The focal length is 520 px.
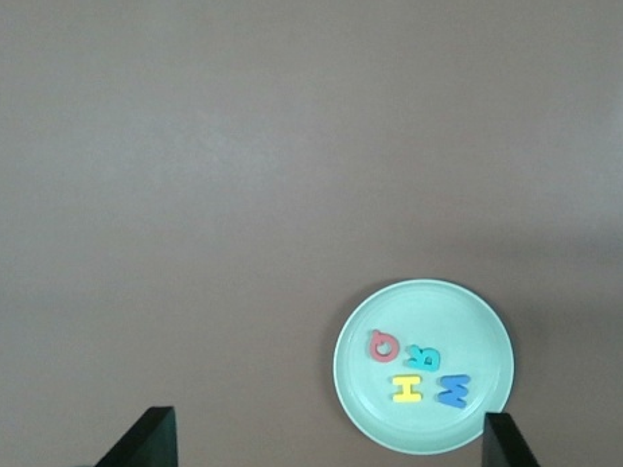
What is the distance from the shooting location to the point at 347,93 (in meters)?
0.58

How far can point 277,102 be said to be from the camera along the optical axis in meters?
0.59

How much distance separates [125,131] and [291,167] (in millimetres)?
190

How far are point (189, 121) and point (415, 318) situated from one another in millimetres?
336

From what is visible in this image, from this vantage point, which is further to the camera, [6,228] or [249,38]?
[6,228]

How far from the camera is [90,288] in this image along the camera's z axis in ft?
2.04

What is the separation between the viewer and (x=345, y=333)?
57.7 centimetres

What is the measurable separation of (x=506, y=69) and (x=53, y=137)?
51.2 cm

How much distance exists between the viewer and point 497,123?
22.18 inches

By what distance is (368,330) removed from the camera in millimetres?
589

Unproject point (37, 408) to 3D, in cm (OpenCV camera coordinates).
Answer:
(-32.1, 20.6, 64.0)

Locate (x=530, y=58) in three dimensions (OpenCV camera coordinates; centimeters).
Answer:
(24.2, -19.3, 55.5)

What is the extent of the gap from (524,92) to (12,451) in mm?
725

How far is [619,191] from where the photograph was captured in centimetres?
55.4

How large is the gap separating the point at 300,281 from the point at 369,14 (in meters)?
0.31

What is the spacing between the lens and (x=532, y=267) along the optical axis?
0.57 metres

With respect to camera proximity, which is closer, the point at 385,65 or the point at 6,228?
the point at 385,65

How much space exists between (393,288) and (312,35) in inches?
11.52

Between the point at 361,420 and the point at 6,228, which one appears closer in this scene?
the point at 361,420

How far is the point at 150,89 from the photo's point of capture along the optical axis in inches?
23.62

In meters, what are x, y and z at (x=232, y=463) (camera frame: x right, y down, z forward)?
(-0.093, 0.272, 0.622)
